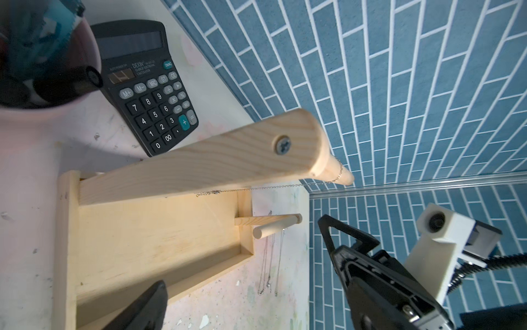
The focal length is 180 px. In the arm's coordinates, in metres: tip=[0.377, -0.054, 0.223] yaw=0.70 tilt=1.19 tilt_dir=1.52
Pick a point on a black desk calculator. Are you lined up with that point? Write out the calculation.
Black desk calculator: at (148, 94)
Spot straight below the gripper: (89, 257)
Offset right in the picture ≈ 0.019 m
Offset up in the picture ≈ 0.193 m
Picture right, in the arm's axes = (cos(yaw), sin(yaw)) = (cos(0.70), sin(0.70)) = (0.765, 0.644)
Picture up, in the arm's axes = (-sin(yaw), cos(yaw)) = (-0.644, 0.765)
Move = offset right × picture right + offset up × picture up = 0.019 × (0.765, 0.644) + 0.193 × (-0.644, 0.765) = (-0.110, 0.160) m
Target = tip + move = (0.377, -0.054) + (-0.110, 0.160) = (0.267, 0.106) m
Distance to move = √((-0.110)² + 0.160²) = 0.194 m
Lined up (within 0.02 m)? 0.194 ≥ 0.02, so no
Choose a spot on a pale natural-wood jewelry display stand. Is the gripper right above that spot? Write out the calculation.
Pale natural-wood jewelry display stand: at (143, 245)
Spot straight below the gripper: (89, 257)
Offset right in the picture ≈ 0.055 m
Offset up in the picture ≈ 0.008 m
Picture right, in the arm's axes = (cos(yaw), sin(yaw)) = (cos(0.70), sin(0.70)) = (0.765, 0.644)
Picture up, in the arm's axes = (-sin(yaw), cos(yaw)) = (-0.644, 0.765)
Move = offset right × picture right + offset up × picture up = 0.055 × (0.765, 0.644) + 0.008 × (-0.644, 0.765) = (0.037, 0.042) m
Target = tip + move = (0.377, -0.054) + (0.037, 0.042) = (0.414, -0.012) m
Distance to move = √(0.037² + 0.042²) = 0.056 m
Lined up (within 0.02 m)? 0.056 ≥ 0.02, so no
